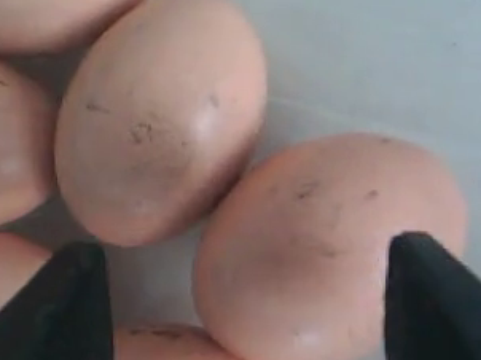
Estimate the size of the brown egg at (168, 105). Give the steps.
Real size: about 5.4 cm
Opposite edges: (79, 218), (242, 14)
Size in the image = sqrt((242 - 79)^2 + (218 - 14)^2) = 261 px
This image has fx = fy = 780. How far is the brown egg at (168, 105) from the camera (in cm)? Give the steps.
Depth = focal length * real size / size in the image = 780 * 5.4 / 261 = 16.1 cm
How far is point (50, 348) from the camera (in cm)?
8.7
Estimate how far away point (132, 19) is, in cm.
16.1
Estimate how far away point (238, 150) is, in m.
0.158
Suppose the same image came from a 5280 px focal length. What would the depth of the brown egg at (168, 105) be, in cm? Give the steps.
Depth = focal length * real size / size in the image = 5280 * 5.4 / 261 = 109.2 cm
